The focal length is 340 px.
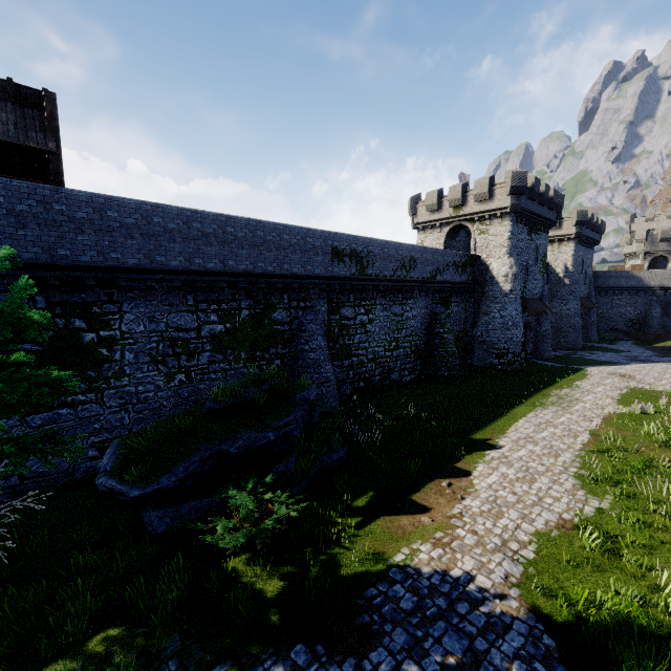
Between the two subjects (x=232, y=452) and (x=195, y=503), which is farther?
(x=232, y=452)

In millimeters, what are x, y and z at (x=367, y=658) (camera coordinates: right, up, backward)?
(574, -5807, -6023)

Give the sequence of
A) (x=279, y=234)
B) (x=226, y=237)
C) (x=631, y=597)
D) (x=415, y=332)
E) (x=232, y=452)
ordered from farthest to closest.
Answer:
(x=415, y=332) → (x=279, y=234) → (x=226, y=237) → (x=232, y=452) → (x=631, y=597)

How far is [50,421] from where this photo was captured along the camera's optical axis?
39.6 feet

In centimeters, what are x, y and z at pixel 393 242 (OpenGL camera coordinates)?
(398, 634, -2294)

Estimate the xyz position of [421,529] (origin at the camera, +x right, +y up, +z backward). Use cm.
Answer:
(246, -553, -954)

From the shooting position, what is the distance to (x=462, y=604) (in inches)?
281

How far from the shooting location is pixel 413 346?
26.5 m

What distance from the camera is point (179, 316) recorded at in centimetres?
1466

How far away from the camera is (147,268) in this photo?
519 inches

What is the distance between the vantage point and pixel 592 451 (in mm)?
13930

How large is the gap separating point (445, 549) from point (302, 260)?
14.2 metres

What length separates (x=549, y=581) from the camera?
7.90m

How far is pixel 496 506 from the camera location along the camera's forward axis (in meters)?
10.4

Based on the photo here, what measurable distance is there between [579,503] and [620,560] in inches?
89.5

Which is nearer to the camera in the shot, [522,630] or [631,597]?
[522,630]

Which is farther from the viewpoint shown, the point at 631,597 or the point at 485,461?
the point at 485,461

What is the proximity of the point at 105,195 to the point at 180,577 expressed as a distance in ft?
40.7

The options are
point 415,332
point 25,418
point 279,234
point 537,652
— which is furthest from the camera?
point 415,332

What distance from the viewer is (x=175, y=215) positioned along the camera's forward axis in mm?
13711

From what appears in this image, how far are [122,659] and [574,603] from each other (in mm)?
9137

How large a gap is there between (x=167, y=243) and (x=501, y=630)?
15541 mm

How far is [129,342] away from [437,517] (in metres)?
12.9
